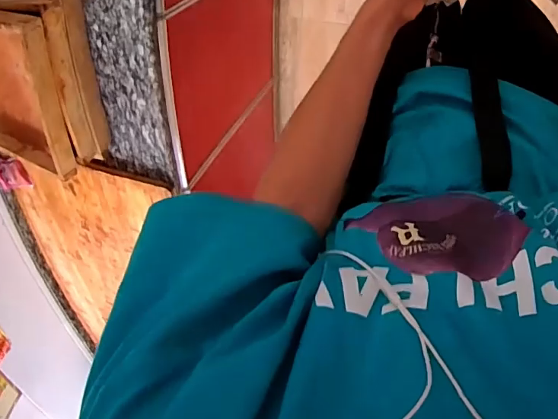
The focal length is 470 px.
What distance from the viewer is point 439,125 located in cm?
43.7

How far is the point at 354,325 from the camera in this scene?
0.27 metres

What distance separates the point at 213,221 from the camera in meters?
0.36

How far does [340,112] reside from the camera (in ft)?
1.38

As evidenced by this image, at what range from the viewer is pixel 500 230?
0.961 feet

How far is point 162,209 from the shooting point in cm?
39.1

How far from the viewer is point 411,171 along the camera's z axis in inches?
16.85
